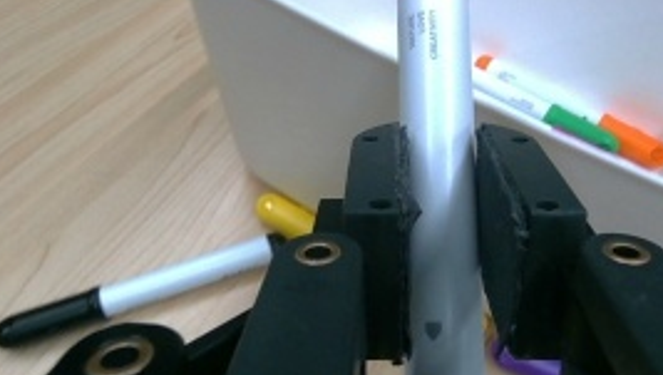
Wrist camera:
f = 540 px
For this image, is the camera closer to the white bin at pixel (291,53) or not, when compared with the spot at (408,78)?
no
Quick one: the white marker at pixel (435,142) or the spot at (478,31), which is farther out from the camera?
spot at (478,31)
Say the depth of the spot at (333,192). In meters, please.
0.256
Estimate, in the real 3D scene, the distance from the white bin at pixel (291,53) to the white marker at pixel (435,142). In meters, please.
0.098
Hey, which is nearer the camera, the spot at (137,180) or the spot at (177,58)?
spot at (137,180)
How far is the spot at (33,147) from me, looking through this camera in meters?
0.339
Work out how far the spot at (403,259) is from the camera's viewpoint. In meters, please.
0.086
